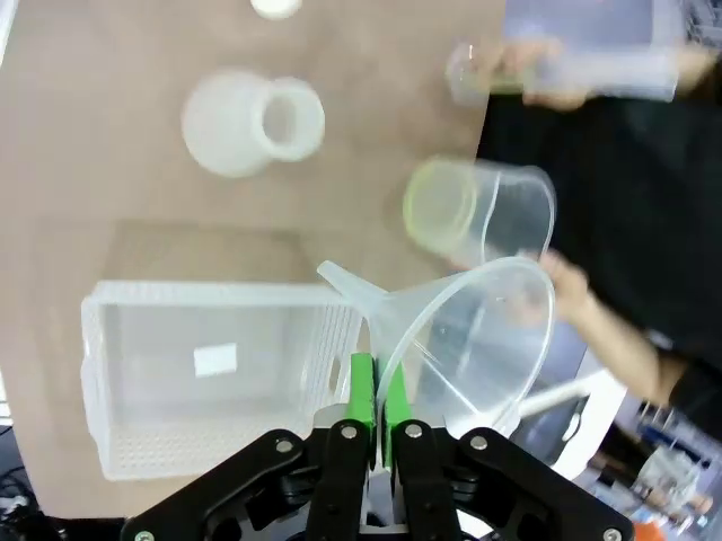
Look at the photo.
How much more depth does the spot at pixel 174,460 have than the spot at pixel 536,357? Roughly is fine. 23cm.
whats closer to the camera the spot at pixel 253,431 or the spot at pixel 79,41 The spot at pixel 79,41.
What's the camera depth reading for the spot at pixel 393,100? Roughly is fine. 46cm.
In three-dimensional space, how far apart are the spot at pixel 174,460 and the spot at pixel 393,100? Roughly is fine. 49cm.
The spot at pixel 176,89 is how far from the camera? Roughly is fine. 34cm.
